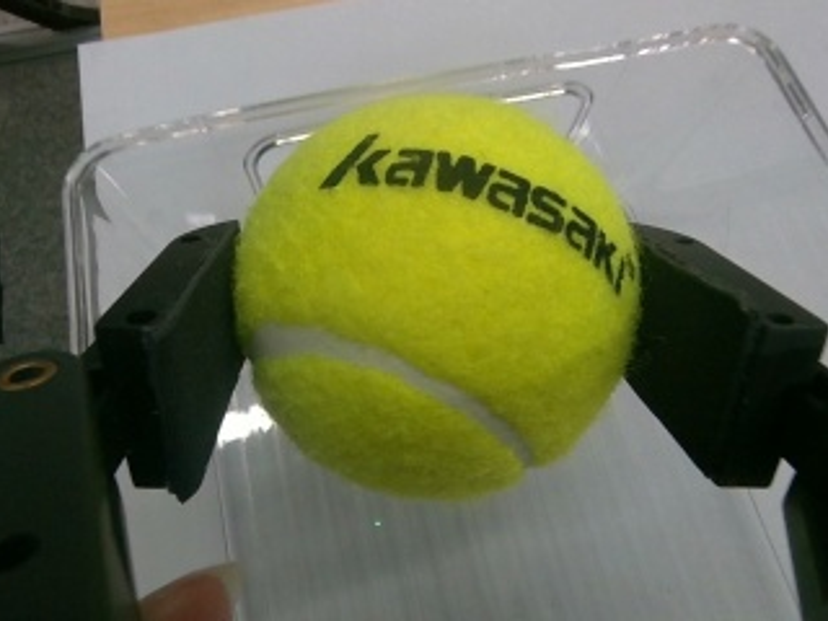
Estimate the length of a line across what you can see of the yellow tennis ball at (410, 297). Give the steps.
Actual size ≈ 6.7 cm
Edges: (236, 297), (640, 297)
Size in the image = 640 − 236 = 404 px
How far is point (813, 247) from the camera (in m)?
0.186
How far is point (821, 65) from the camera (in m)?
0.212
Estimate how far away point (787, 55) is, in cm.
21.4
